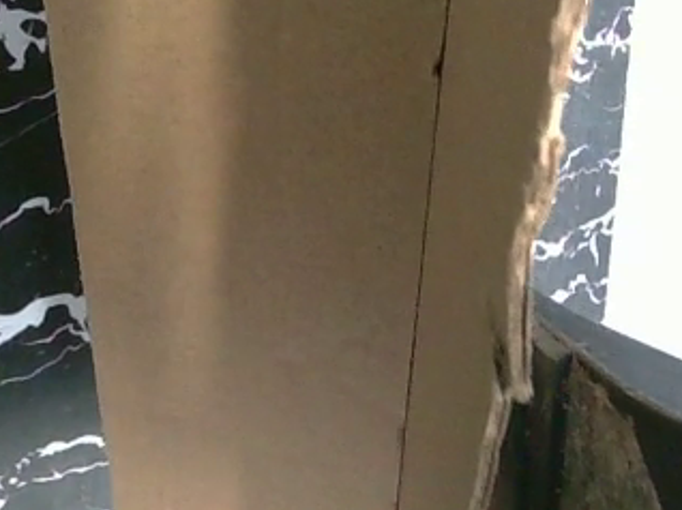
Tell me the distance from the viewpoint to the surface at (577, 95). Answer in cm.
Roughly 52.2cm from the viewpoint.
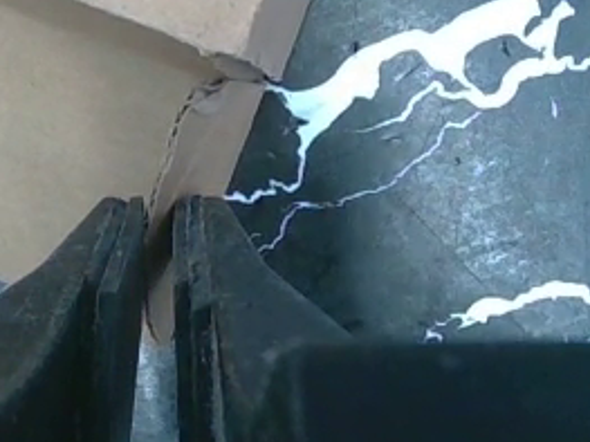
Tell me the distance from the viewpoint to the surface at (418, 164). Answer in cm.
Roughly 17.8cm from the viewpoint.
